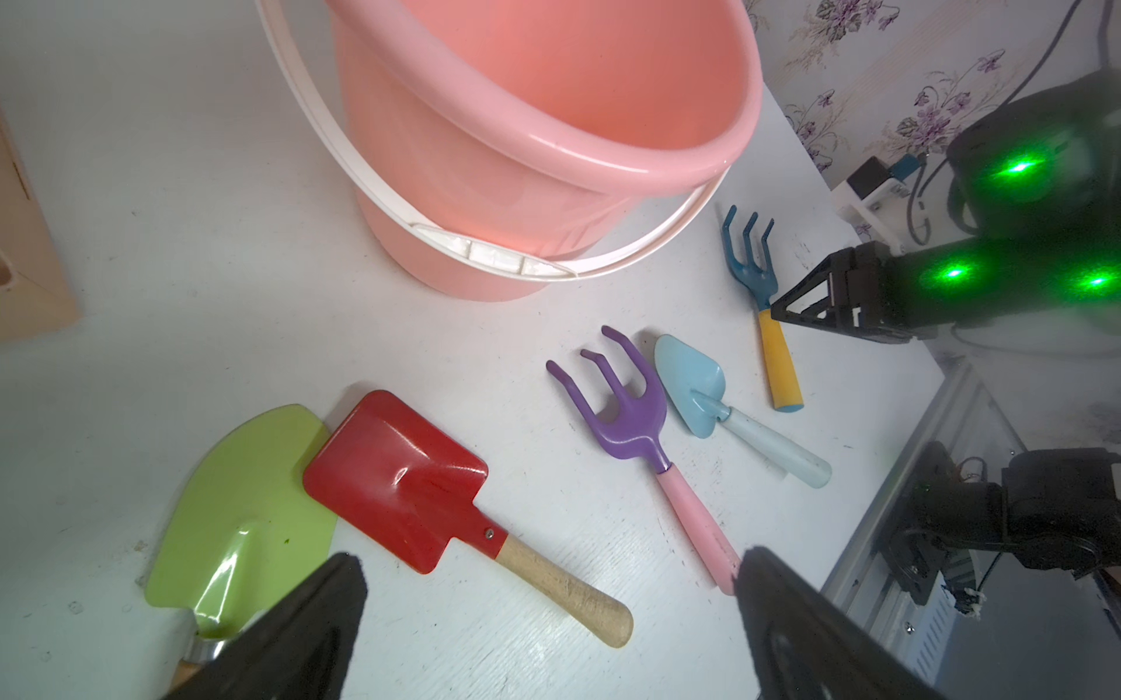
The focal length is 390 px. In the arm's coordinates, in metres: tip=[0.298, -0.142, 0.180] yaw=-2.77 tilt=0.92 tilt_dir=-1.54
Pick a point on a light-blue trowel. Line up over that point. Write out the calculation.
Light-blue trowel: pixel (690, 373)
Spot straight below the gripper: (443, 533)
Offset right in the picture: about 0.208 m
Offset up in the picture: about 0.120 m
Picture right, in the arm's axes = (cos(yaw), sin(yaw)) = (cos(-2.77), sin(-2.77)) = (-0.932, -0.363)
Picture up, in the arm's axes = (-sin(yaw), cos(yaw)) = (0.363, -0.932)
Move = offset right * picture right + offset up * picture up = 0.208 * (-0.932, -0.363) + 0.120 * (0.363, -0.932) = (-0.150, -0.187) m
Goal = tip + move = (0.298, -0.142) + (-0.150, -0.187) = (0.148, -0.329) m
Length of the move = sqrt((-0.150)^2 + (-0.187)^2) = 0.240 m
Already lined up (within 0.02 m)? 0.240 >= 0.02, so no
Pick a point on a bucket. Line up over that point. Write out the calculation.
Bucket: pixel (531, 115)
Spot straight below the gripper: (443, 533)
Offset right in the picture: about -0.014 m (measured parallel to the ground, though from here the point appears right of the landing spot)
Offset up in the picture: about 0.117 m
Picture right, in the arm's axes = (cos(yaw), sin(yaw)) = (cos(-2.77), sin(-2.77)) = (-0.932, -0.363)
Picture up, in the arm's axes = (-sin(yaw), cos(yaw)) = (0.363, -0.932)
Move = offset right * picture right + offset up * picture up = -0.014 * (-0.932, -0.363) + 0.117 * (0.363, -0.932) = (0.056, -0.104) m
Goal = tip + move = (0.298, -0.142) + (0.056, -0.104) = (0.354, -0.246) m
Length of the move = sqrt(0.056^2 + (-0.104)^2) = 0.118 m
Already lined up (within 0.02 m)? 0.118 >= 0.02, so no
